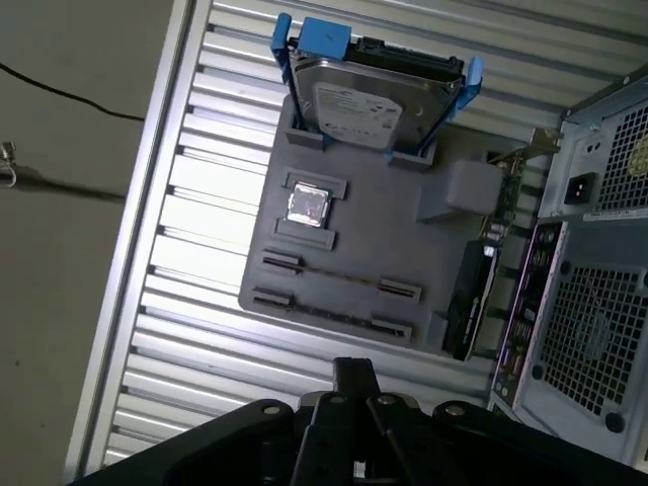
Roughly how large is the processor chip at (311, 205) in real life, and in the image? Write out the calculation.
Actual size ≈ 3.6 cm
Edges: (288, 199), (327, 210)
Apparent size = √((327 - 288)² + (210 - 199)²) = 41 px
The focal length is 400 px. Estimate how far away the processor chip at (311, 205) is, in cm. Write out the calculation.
Depth = focal length · actual size / apparent size = 400 · 3.6 / 41 = 35.1 cm
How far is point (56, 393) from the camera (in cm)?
121.7
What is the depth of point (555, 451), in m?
0.09
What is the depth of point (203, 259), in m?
0.38
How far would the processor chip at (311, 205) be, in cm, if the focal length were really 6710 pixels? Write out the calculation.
Depth = focal length · actual size / apparent size = 6710 · 3.6 / 41 = 589.2 cm
